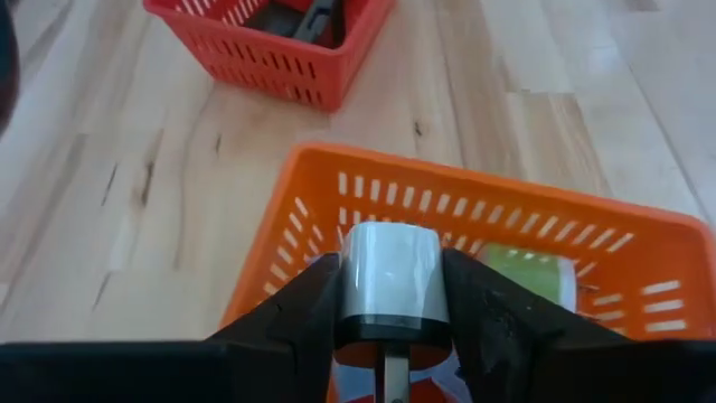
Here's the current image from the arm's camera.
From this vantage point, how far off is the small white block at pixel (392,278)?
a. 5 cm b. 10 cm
b

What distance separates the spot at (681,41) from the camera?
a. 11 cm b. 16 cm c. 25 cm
c

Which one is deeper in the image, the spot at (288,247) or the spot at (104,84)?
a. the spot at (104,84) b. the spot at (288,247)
a

